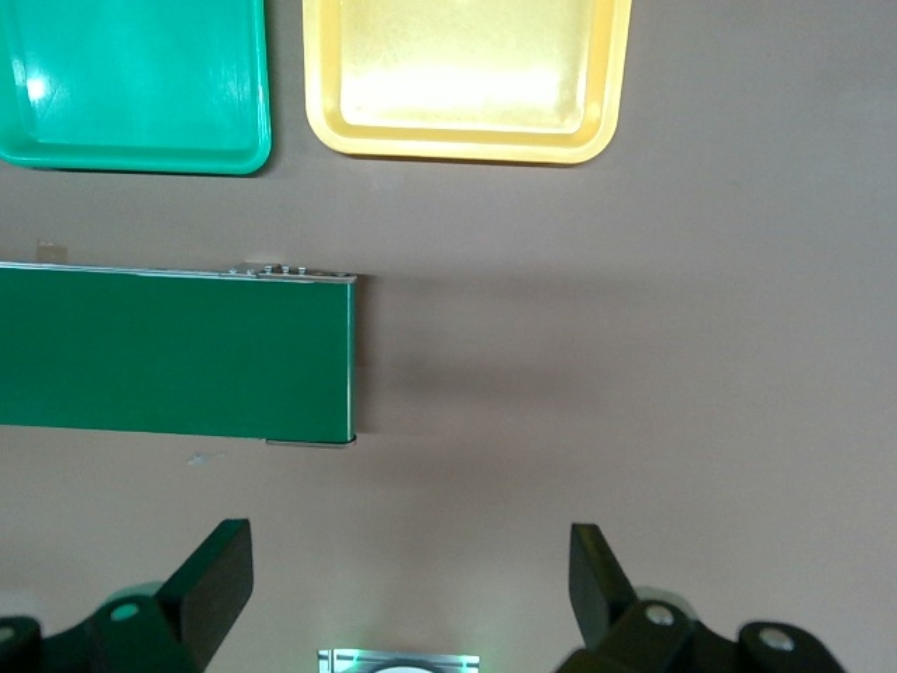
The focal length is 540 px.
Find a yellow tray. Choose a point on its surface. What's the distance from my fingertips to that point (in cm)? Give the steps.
Where the fingertips would meet: pixel (416, 536), depth ≈ 16.4 cm
Yellow tray: pixel (494, 80), depth ≈ 47.4 cm
Forward = object depth − fingertip depth = 47.4 − 16.4 = 31.0 cm
Right of the fingertips ≈ 4.8 cm
Down from the fingertips ≈ -28.6 cm
Distance = √(forward² + right² + down²) = √(31.0² + 4.8² + (-28.6)²) = 42.4 cm
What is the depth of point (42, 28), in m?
0.468
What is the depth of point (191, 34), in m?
0.467
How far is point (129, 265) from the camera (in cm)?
52.7
